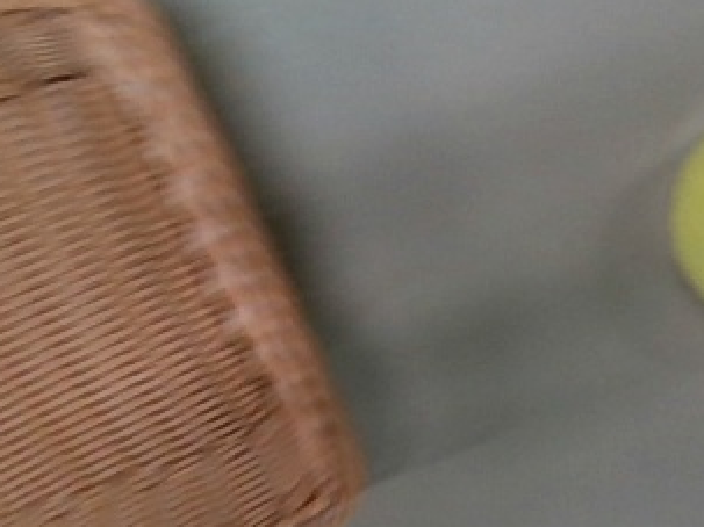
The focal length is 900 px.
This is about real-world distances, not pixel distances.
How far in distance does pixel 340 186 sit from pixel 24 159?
4.86 inches

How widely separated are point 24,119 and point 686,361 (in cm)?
30.6

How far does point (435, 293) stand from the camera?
1.342 ft

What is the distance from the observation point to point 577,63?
0.378 m

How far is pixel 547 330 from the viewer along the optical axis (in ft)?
1.359

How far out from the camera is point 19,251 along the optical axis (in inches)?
15.67

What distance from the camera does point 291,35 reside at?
378 millimetres

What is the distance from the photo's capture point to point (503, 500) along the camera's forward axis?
0.442 meters

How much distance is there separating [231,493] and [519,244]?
169 millimetres

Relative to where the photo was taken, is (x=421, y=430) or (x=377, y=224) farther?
(x=421, y=430)

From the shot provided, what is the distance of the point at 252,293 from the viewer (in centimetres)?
33.8

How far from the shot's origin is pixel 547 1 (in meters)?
0.371

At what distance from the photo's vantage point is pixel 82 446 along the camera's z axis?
42.7 centimetres

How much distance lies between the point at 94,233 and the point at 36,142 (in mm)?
41

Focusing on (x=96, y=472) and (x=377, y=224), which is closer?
(x=377, y=224)

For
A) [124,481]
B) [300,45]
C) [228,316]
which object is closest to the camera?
[300,45]

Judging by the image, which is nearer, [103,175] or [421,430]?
[103,175]

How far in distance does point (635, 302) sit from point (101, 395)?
0.805 feet

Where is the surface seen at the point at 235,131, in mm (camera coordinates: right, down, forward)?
(-46, -54, 389)

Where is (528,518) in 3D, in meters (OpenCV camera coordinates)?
(0.090, 0.131, 0.445)

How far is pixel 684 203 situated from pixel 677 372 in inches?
3.48

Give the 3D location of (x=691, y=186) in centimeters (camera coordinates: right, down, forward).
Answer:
(14.8, -3.4, 38.0)

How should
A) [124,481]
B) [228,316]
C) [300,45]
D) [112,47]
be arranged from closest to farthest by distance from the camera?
1. [112,47]
2. [300,45]
3. [228,316]
4. [124,481]
